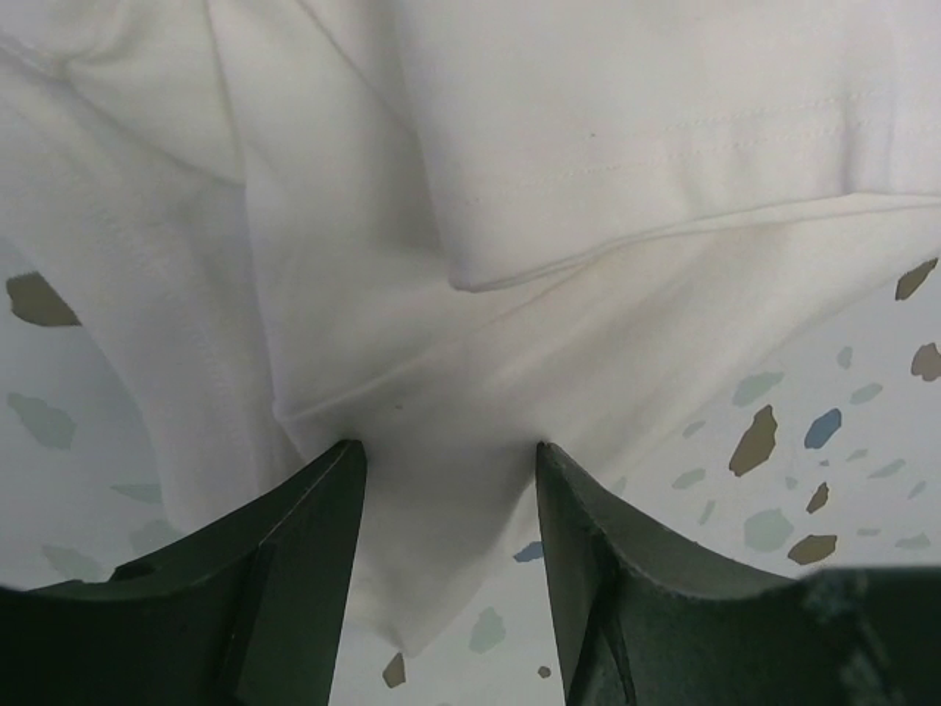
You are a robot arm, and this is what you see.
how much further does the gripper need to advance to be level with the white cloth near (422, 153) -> 0.03m
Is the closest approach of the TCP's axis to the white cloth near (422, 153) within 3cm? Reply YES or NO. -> NO
